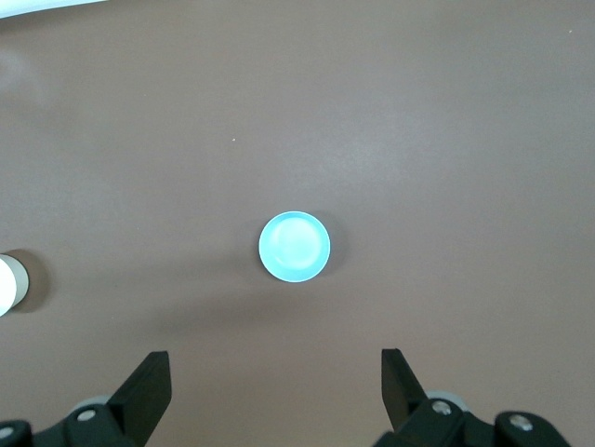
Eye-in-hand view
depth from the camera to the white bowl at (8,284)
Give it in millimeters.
614 millimeters
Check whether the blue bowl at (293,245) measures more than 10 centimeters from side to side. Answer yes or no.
yes
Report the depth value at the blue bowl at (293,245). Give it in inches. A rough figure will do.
25 inches
